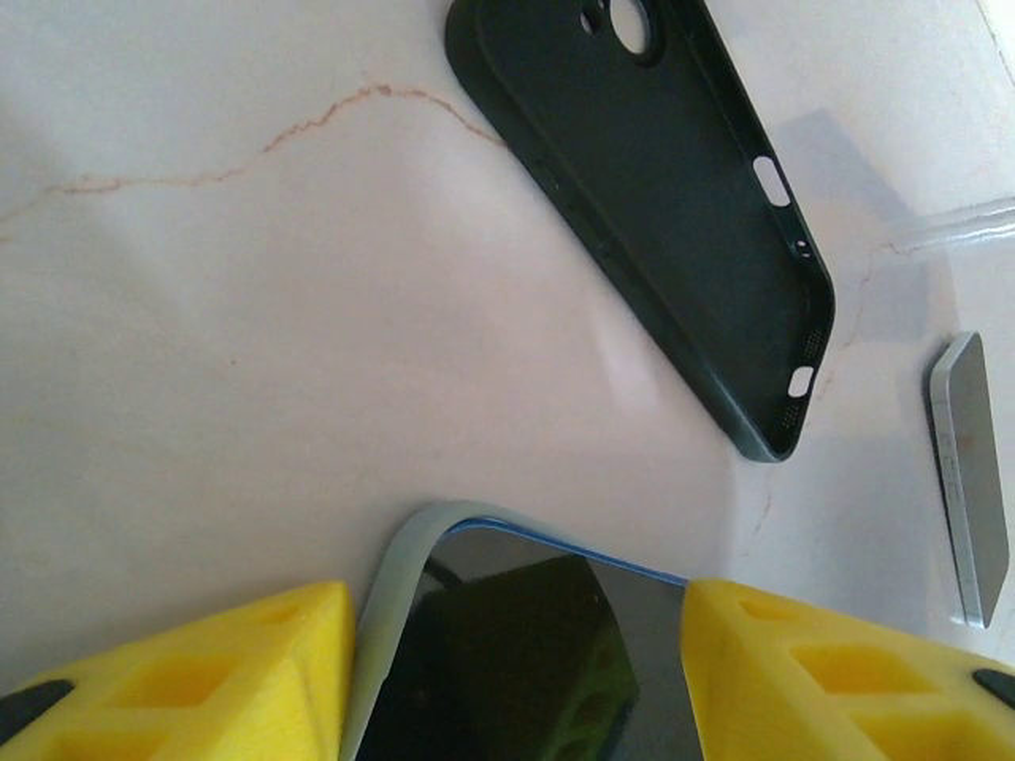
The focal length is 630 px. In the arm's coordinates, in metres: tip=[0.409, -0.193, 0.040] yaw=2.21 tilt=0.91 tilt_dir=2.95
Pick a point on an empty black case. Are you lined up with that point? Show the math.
Empty black case: pixel (666, 191)
Where the gripper would land, going straight down: (472, 599)
Offset right in the picture: about 0.066 m
Offset up in the picture: about 0.088 m
Picture right, in the arm's axes = (cos(yaw), sin(yaw)) = (cos(2.21), sin(2.21)) = (-0.597, 0.803)
Picture up, in the arm's axes = (-sin(yaw), cos(yaw)) = (-0.803, -0.597)
Move = offset right * picture right + offset up * picture up = 0.066 * (-0.597, 0.803) + 0.088 * (-0.803, -0.597) = (-0.110, 0.000) m
Target = tip + move = (0.409, -0.193) + (-0.110, 0.000) = (0.299, -0.193) m
Length of the move = sqrt((-0.110)^2 + 0.000^2) = 0.110 m
Lined up (within 0.02 m)? 0.110 >= 0.02, so no
